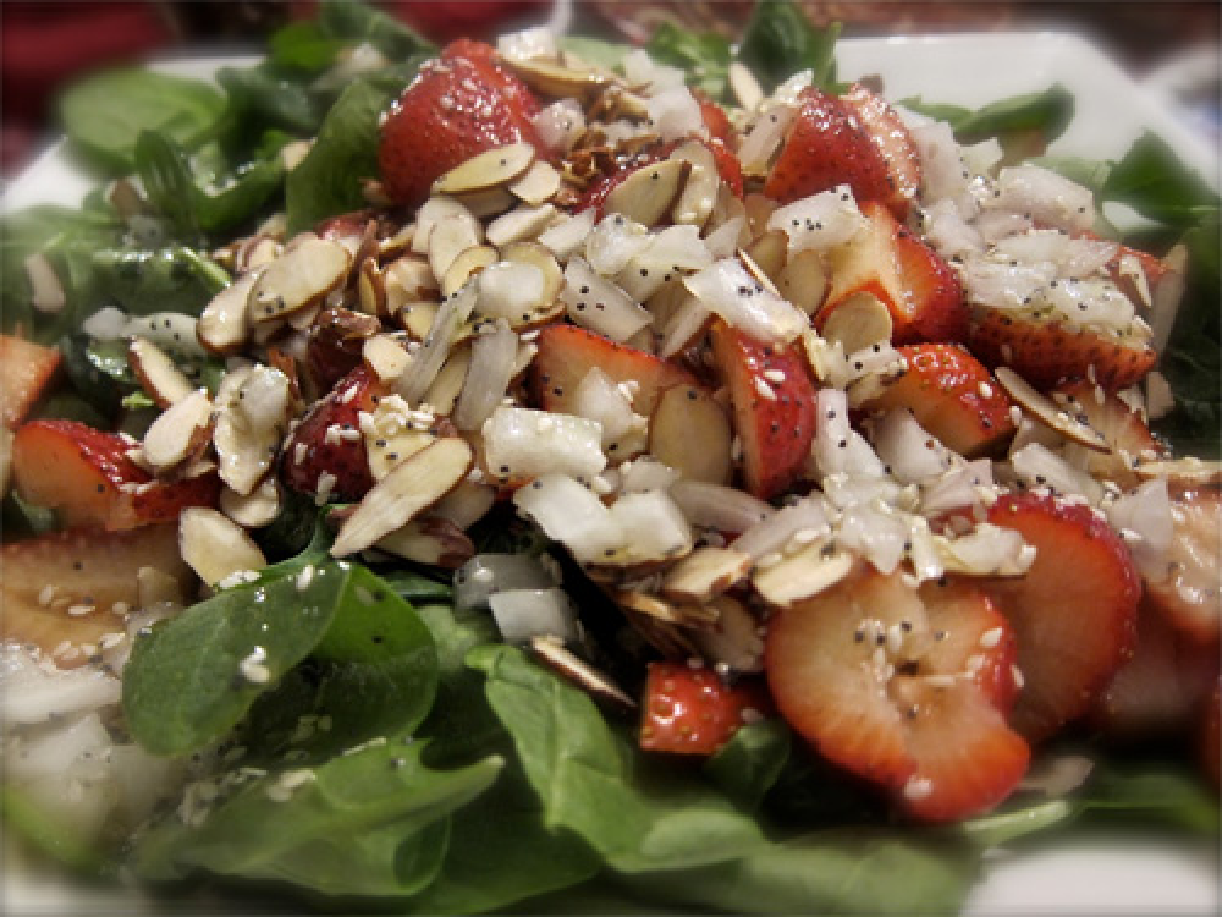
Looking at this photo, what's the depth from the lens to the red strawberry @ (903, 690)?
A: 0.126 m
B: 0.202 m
B
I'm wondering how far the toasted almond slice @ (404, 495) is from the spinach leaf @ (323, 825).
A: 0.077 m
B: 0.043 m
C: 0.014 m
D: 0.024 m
B
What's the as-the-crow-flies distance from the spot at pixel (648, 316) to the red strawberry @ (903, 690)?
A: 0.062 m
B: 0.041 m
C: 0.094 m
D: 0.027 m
A
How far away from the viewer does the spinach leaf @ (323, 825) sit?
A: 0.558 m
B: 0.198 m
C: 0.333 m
B
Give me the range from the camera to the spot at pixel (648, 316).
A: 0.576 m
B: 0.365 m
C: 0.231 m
C
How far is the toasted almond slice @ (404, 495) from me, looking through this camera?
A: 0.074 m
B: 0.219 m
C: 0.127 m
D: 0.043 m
B
